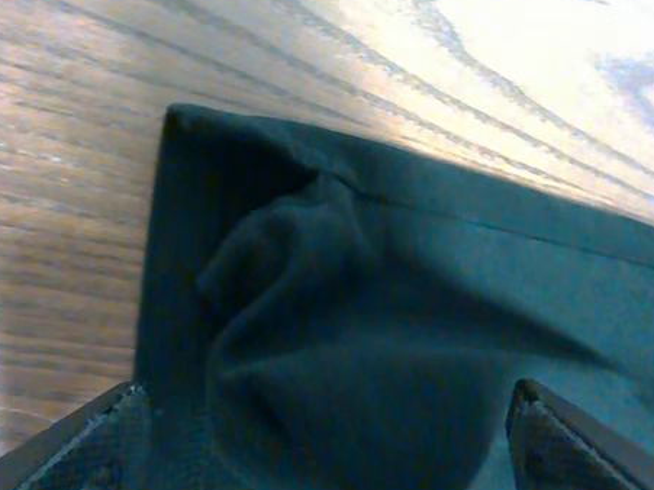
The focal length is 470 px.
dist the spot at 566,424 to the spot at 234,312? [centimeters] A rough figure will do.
9 cm

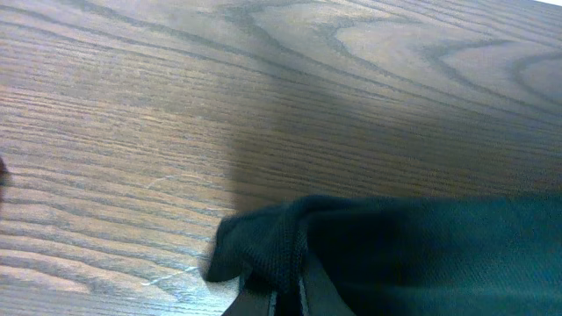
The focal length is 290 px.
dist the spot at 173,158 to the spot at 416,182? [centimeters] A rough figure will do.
21 cm

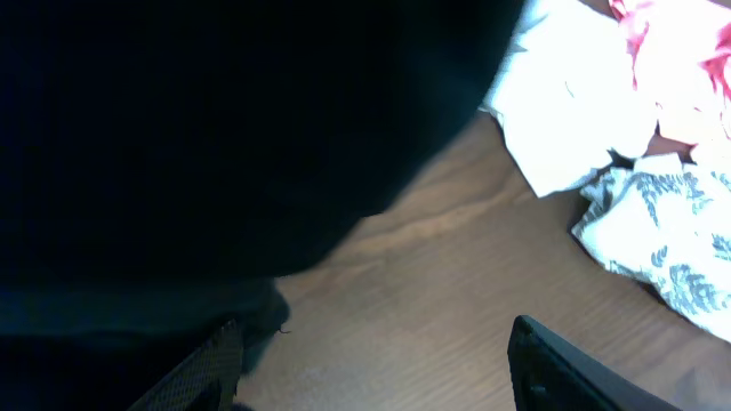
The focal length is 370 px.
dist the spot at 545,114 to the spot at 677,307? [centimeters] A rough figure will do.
20 cm

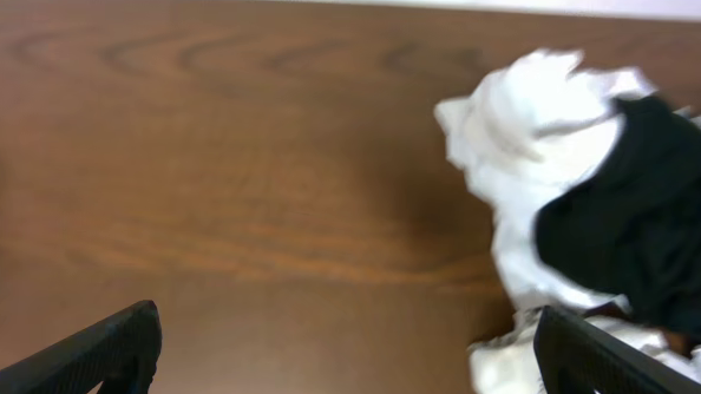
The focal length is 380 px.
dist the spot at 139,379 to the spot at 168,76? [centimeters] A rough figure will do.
42 cm

